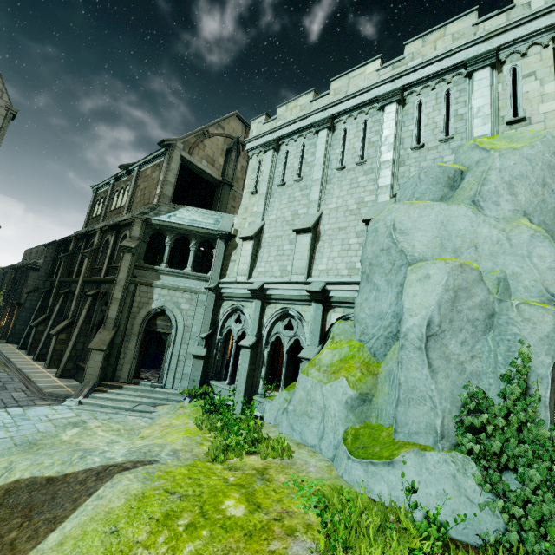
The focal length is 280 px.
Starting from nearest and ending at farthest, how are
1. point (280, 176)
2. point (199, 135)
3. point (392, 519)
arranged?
point (392, 519) → point (280, 176) → point (199, 135)

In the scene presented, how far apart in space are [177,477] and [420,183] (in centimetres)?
1053

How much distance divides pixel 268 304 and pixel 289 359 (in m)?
3.87

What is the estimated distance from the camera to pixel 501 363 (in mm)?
5766

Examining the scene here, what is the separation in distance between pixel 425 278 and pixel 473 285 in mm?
962

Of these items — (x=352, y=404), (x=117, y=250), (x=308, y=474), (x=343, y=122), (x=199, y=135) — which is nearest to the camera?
(x=308, y=474)

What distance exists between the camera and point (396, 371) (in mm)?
7199

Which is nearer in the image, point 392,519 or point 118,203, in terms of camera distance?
point 392,519

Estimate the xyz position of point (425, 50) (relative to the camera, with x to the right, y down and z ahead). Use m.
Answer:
(6.05, -9.28, 11.36)

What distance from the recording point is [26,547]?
14.8 ft

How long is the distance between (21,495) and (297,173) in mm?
14517

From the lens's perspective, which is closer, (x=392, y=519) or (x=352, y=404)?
(x=392, y=519)

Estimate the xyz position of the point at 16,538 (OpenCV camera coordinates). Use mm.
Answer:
(-4450, 4450, 4723)

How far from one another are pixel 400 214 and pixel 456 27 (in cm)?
885

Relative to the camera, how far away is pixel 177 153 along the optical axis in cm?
1781

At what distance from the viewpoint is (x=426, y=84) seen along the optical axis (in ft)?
36.4

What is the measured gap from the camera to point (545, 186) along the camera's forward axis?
24.1 ft

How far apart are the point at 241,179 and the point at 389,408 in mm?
20031

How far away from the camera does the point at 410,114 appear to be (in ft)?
36.9

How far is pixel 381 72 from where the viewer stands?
12.4m

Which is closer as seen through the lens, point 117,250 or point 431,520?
point 431,520

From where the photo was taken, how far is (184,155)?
18.2 m

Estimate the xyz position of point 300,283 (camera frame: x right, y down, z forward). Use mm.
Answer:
(963, 236, 11625)
